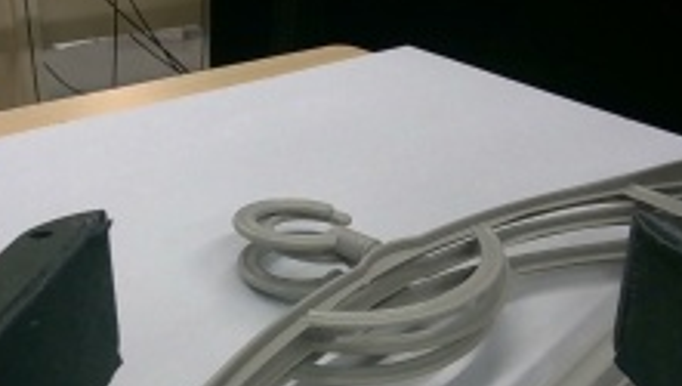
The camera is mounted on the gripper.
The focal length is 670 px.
point 103,140 camera distance = 46 centimeters
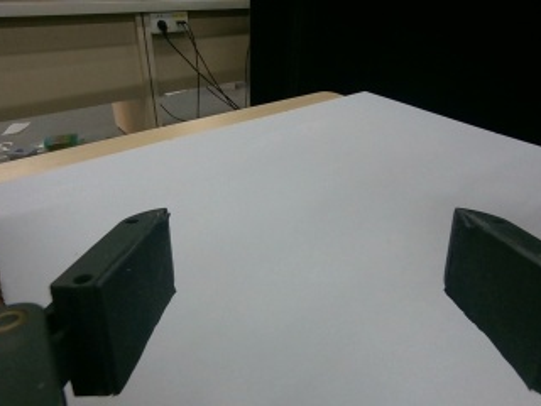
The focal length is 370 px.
point 222,334 camera distance = 23 centimeters
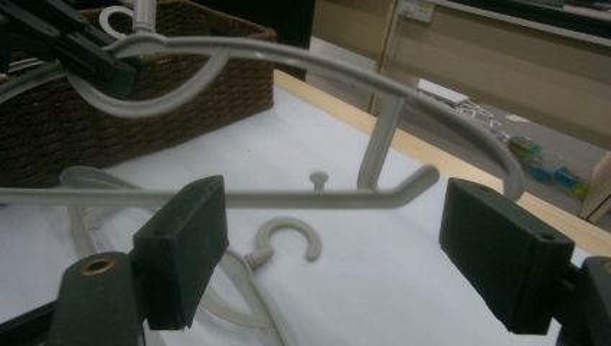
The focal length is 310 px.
point 499,58 camera distance = 138 centimeters
